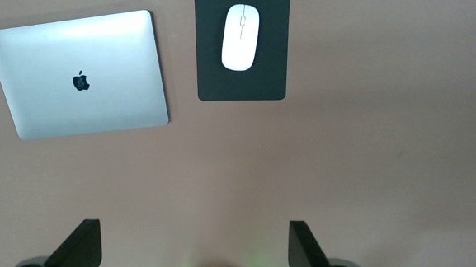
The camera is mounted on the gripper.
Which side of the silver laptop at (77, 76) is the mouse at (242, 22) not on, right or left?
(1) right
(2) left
(2)

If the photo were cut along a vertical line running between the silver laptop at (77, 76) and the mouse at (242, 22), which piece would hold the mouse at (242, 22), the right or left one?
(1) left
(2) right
(2)

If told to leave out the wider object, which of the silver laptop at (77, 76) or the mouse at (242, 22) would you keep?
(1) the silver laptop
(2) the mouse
(2)

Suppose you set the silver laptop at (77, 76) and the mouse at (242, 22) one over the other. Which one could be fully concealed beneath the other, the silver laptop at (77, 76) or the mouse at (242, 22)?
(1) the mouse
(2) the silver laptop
(1)

